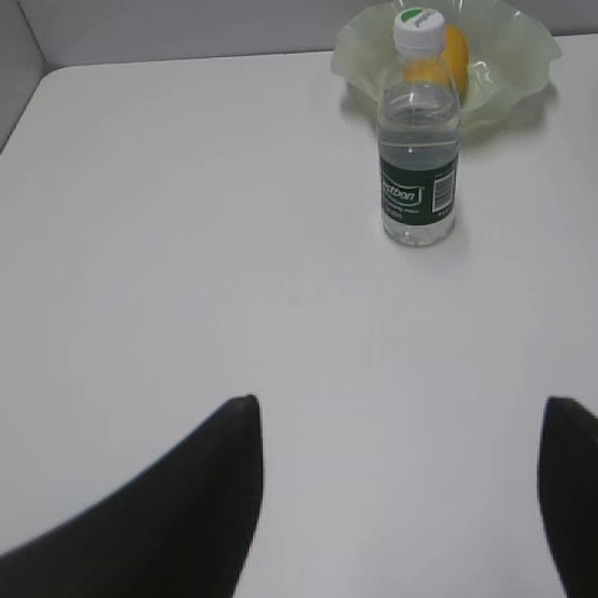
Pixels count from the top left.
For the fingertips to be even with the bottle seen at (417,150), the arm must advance 32.1 centimetres.
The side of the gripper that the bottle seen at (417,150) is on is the right.
